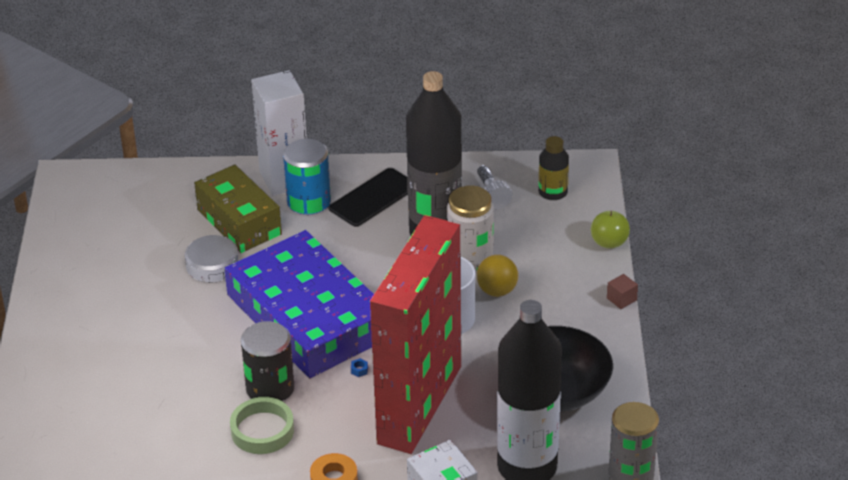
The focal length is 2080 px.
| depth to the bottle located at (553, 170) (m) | 3.43 |
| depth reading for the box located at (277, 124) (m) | 3.40 |
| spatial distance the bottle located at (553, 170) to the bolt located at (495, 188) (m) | 0.10 |
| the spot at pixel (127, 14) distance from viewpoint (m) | 5.05 |
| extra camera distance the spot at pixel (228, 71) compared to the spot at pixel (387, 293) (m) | 1.99 |
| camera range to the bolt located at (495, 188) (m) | 3.43 |
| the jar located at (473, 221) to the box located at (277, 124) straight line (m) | 0.38 |
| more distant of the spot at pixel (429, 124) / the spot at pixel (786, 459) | spot at pixel (786, 459) |
